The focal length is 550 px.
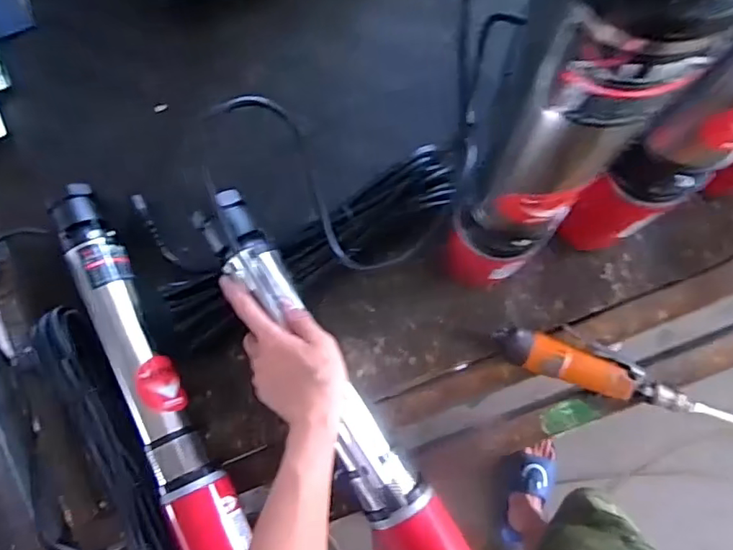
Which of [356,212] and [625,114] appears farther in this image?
[356,212]

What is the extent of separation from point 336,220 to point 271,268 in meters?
0.089

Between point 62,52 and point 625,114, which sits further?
point 62,52

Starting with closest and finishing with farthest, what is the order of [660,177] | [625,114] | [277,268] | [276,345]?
[625,114], [660,177], [276,345], [277,268]

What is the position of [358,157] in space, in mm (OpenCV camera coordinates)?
(-11, -127, 643)

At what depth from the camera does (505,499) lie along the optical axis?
1295 mm

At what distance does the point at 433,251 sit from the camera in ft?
1.997

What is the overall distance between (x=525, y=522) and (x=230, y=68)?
1109 millimetres

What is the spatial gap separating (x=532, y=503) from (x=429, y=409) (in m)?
0.824

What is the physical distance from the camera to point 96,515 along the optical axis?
0.608 meters

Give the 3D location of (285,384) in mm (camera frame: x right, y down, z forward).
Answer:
(-76, 104, 499)

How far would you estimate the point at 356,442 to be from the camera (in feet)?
1.672

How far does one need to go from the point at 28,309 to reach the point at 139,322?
17.9cm

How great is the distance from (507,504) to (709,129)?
1146 mm

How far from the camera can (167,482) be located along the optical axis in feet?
1.762

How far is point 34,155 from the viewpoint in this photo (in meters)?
0.685

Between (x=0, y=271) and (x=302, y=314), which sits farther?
(x=0, y=271)

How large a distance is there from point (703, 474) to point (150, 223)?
4.961ft

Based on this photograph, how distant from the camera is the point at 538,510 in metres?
1.258

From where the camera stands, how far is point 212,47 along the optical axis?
686 mm

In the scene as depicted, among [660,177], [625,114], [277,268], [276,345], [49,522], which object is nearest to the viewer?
[625,114]

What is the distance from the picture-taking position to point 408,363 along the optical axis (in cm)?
60.5

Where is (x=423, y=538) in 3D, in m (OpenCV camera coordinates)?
(0.057, 0.267, 0.523)
